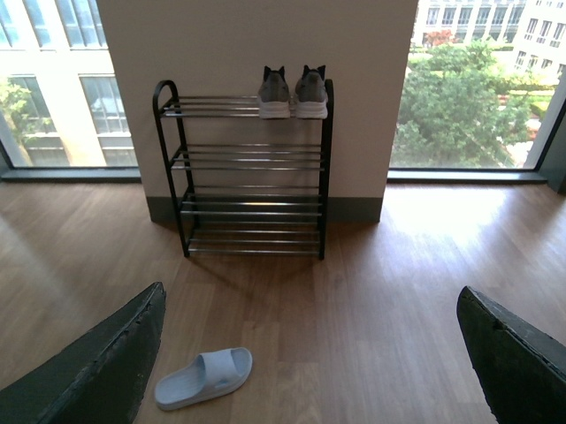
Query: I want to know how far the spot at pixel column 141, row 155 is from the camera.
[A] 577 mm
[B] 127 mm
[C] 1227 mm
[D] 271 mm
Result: [C]
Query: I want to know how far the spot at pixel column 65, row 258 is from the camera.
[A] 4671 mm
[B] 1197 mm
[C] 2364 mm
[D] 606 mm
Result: [B]
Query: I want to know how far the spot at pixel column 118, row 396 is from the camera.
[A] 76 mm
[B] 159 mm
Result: [A]
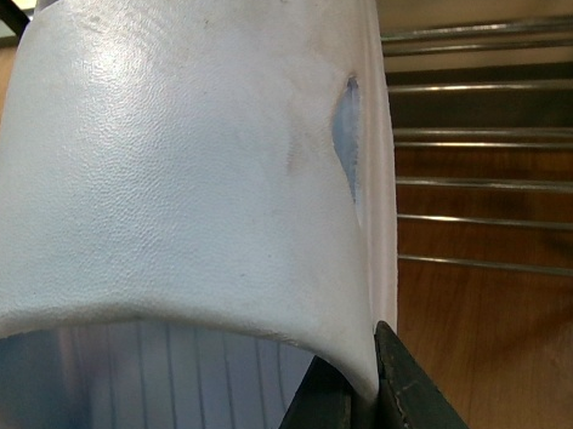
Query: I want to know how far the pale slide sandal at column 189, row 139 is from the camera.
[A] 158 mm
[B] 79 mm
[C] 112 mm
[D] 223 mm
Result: [B]
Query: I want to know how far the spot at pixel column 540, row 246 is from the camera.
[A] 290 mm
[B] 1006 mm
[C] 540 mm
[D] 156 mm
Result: [C]
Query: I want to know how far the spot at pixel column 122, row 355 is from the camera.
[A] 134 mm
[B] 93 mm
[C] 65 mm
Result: [A]
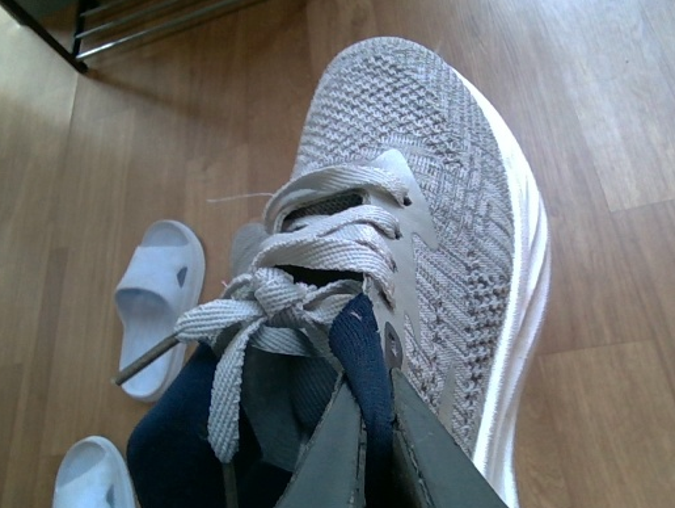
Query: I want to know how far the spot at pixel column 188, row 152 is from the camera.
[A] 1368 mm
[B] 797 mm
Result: [B]
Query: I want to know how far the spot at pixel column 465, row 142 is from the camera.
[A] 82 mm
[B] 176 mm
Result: [B]
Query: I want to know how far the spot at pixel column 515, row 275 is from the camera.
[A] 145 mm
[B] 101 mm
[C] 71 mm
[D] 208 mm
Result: [A]
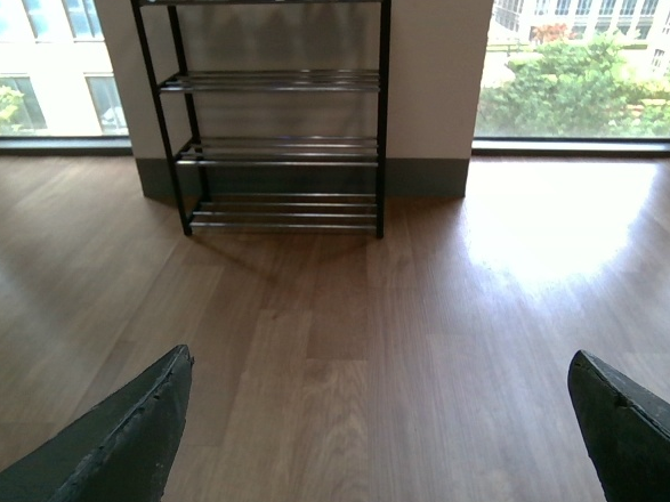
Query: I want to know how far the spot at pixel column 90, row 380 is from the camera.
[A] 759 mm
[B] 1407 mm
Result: [A]
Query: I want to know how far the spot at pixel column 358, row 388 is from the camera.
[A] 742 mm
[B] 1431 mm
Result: [A]
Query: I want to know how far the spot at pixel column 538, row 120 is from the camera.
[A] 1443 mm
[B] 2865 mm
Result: [A]
